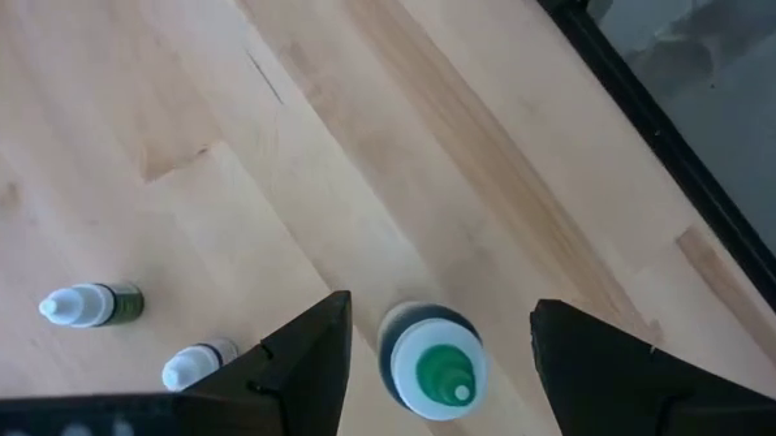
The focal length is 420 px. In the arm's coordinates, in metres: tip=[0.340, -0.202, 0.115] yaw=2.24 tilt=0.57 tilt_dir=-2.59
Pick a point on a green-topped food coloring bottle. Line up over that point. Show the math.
Green-topped food coloring bottle: at (432, 371)
Spot straight below the gripper: (441, 313)
Offset right in the picture ≈ -0.003 m
Offset up in the picture ≈ -0.015 m
Picture right, in the arm's axes = (cos(yaw), sin(yaw)) = (cos(2.24), sin(2.24)) = (-0.620, 0.784)
Picture up, in the arm's axes = (-sin(yaw), cos(yaw)) = (-0.784, -0.620)
Move = offset right × picture right + offset up × picture up = -0.003 × (-0.620, 0.784) + (-0.015) × (-0.784, -0.620) = (0.014, 0.007) m
Target = tip + move = (0.340, -0.202) + (0.014, 0.007) = (0.354, -0.195) m
Length of the move = √(0.014² + 0.007²) = 0.016 m
Lined up already (within 0.02 m)? 0.016 < 0.02, so yes
